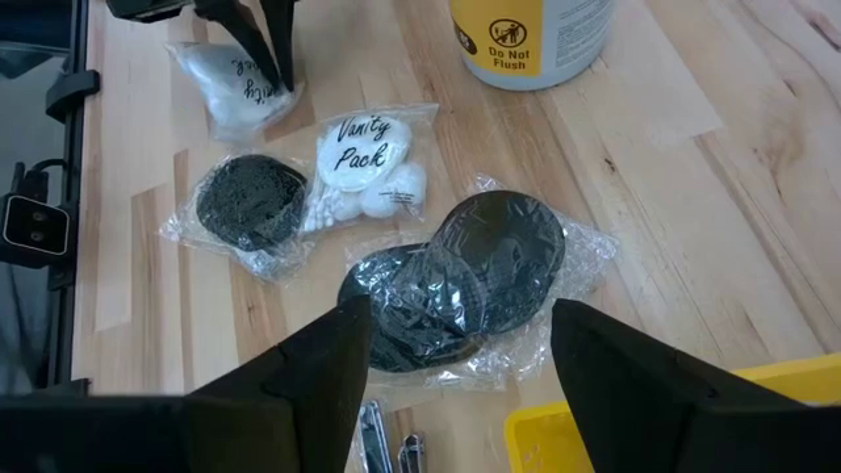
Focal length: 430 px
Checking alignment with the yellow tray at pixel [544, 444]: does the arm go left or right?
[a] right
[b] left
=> a
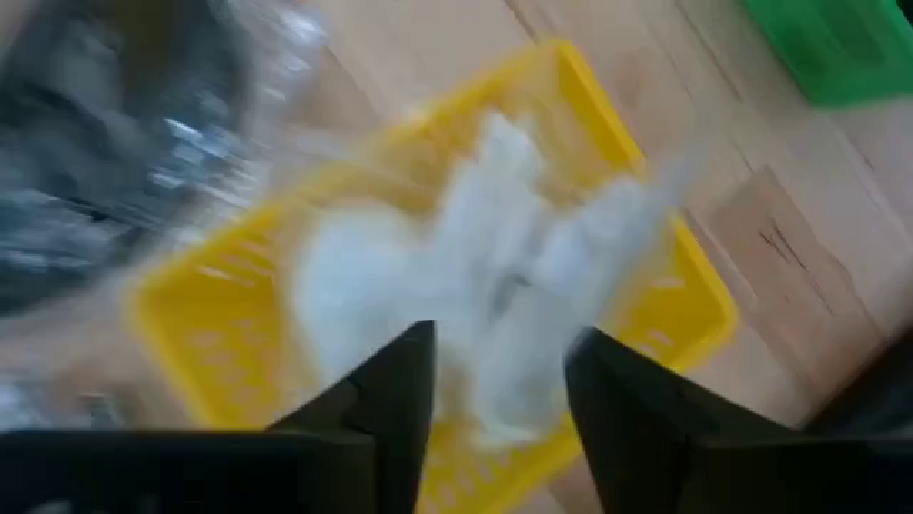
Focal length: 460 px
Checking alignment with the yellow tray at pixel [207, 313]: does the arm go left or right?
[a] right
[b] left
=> b
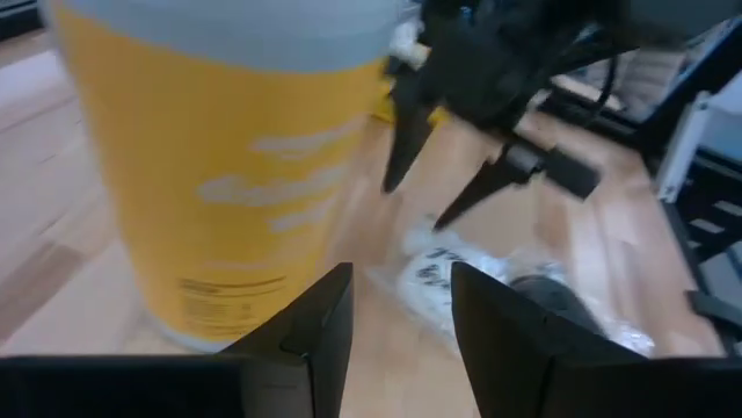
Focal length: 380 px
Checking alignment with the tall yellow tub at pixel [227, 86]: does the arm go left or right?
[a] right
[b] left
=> b
